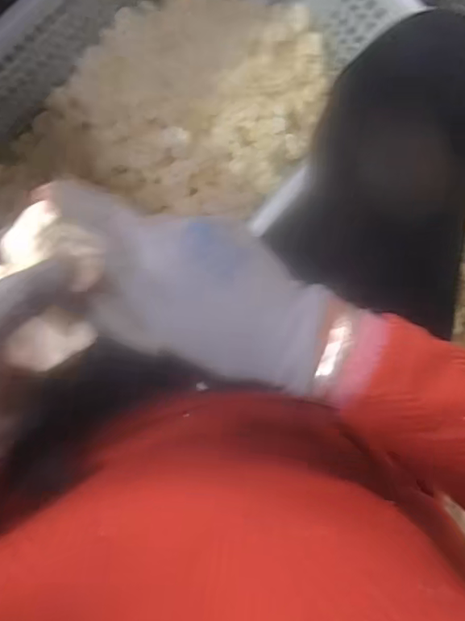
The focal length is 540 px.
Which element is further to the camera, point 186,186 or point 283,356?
point 186,186

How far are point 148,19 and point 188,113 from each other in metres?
0.14

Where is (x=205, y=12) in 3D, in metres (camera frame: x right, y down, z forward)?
(-0.040, -0.430, 0.744)

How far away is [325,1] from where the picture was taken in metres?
0.69

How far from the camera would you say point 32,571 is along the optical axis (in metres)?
0.20

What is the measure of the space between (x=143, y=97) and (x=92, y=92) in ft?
0.24

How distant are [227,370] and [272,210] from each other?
35.0cm

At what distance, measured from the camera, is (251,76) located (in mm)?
714

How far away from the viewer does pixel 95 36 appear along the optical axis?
693mm

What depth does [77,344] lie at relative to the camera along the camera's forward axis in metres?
0.31

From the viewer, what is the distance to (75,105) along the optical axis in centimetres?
73.1

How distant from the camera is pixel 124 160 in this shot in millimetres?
698

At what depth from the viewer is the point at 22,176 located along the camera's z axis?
2.454 feet

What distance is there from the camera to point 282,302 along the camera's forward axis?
28.0 centimetres

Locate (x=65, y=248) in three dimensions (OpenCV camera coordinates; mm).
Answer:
(-93, -36, 302)

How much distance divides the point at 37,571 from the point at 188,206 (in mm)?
568

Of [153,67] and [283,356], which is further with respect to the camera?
[153,67]

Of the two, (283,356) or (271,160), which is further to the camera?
(271,160)

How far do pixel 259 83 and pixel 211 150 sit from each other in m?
0.12

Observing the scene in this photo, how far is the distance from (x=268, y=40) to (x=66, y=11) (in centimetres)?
26.5

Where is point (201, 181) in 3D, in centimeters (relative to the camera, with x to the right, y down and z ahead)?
(-4.3, -17.7, 71.8)
